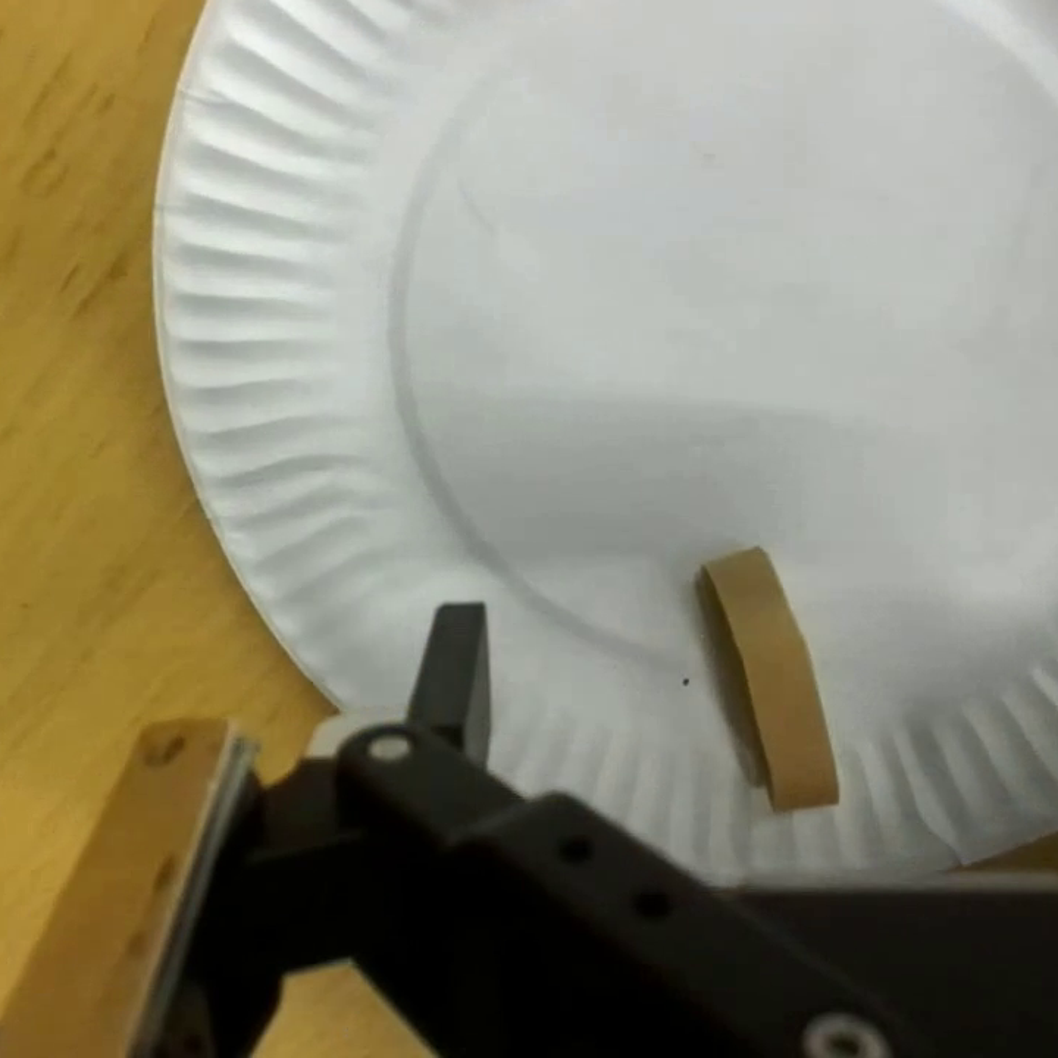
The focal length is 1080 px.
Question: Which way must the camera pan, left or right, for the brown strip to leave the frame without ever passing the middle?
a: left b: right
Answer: a

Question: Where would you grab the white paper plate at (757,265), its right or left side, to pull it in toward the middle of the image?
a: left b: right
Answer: a

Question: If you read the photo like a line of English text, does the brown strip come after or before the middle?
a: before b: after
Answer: b

